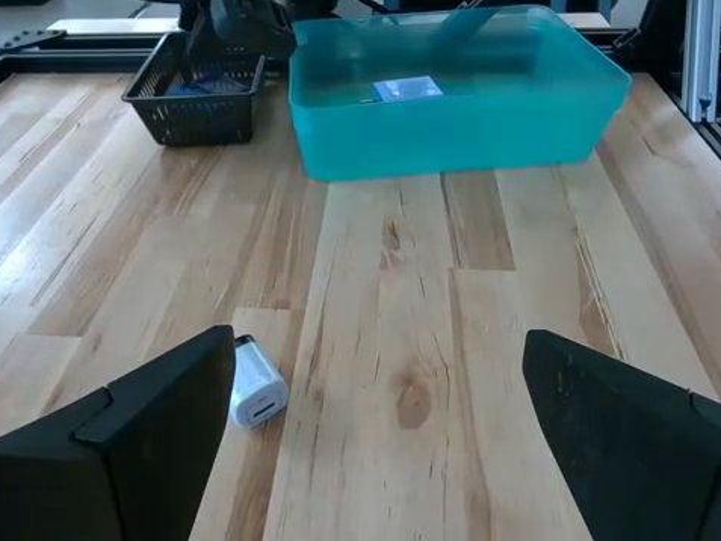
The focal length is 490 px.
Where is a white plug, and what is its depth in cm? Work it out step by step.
Location: (260, 389)
Endpoints: (257, 423), (262, 351)
Span in the image = √((262 − 257)² + (423 − 351)²) = 72 px
Physical span ≈ 3.6 cm
Distance from the camera = focal length × physical span / span in the image = 490 × 3.6 / 72 = 24.5 cm
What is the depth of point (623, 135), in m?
0.435
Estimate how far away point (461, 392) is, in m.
0.259
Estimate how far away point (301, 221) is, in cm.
36.6
